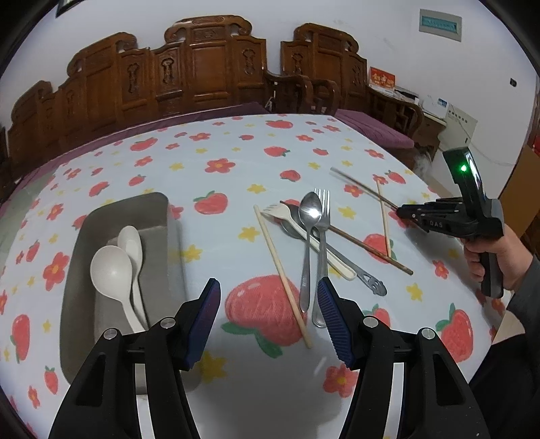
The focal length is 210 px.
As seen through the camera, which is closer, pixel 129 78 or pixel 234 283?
pixel 234 283

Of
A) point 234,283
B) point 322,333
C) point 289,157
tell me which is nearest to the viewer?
point 322,333

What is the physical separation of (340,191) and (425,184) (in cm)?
26.9

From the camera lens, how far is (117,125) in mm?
875

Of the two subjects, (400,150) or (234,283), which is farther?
(400,150)

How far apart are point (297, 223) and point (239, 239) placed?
71mm

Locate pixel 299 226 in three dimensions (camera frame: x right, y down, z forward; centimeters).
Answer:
(3.6, -0.4, 24.6)

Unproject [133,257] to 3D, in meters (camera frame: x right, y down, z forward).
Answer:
(-0.155, 0.032, 0.198)

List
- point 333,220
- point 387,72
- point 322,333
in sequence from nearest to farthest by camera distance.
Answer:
point 322,333
point 333,220
point 387,72

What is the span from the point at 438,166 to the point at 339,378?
6.270 feet

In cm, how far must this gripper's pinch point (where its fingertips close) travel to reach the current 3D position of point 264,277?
8.3

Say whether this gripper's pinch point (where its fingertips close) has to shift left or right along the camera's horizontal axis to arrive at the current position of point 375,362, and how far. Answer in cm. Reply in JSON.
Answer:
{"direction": "right", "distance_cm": 3.5}

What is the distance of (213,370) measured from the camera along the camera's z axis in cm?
14.3

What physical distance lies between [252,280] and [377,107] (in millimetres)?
1560

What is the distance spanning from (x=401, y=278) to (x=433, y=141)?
1.69 m

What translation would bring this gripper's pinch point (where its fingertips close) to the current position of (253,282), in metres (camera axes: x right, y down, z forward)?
(-0.017, 0.019, 0.077)

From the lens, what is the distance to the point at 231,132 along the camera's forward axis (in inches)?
18.77

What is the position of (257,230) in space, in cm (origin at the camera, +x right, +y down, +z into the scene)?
(-1.6, 0.1, 25.7)

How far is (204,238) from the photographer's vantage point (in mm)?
243

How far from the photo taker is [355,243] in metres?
0.25

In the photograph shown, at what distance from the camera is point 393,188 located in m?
0.35

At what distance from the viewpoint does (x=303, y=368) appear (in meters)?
0.15

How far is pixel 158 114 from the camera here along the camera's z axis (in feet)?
3.11

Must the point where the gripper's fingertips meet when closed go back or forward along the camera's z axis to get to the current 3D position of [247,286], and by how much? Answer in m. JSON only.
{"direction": "forward", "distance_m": 0.074}

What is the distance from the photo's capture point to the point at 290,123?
1.817 feet

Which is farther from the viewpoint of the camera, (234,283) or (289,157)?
(289,157)

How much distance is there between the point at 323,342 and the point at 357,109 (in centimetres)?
163.0
